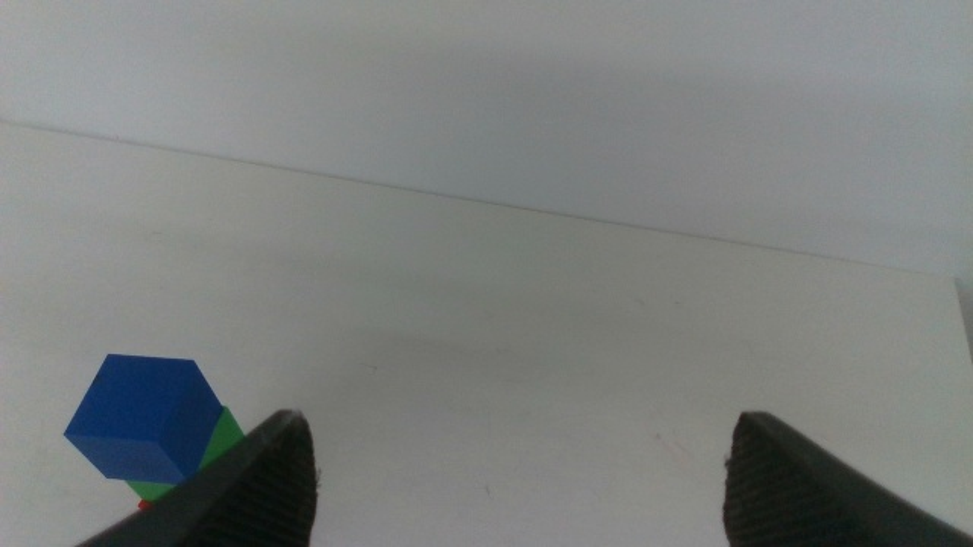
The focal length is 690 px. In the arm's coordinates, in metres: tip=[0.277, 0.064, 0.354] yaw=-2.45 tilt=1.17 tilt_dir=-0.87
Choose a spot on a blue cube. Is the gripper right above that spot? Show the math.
Blue cube: pixel (142, 418)
Spot straight below the gripper: below the image
Error right in the image ≈ -0.199 m
Error up in the image ≈ 0.153 m
Image right, in the arm's axes = (cos(yaw), sin(yaw)) = (cos(-2.45), sin(-2.45)) = (-0.770, -0.638)
Image up, in the arm's axes = (-sin(yaw), cos(yaw)) = (0.638, -0.770)
Move = error right × image right + error up × image up = -0.199 × (-0.770, -0.638) + 0.153 × (0.638, -0.770) = (0.251, 0.009) m
Target = tip + move = (0.277, 0.064) + (0.251, 0.009) = (0.528, 0.073) m
Distance to move = √(0.251² + 0.009²) = 0.251 m
Lined up (within 0.02 m)? 0.251 ≥ 0.02, so no
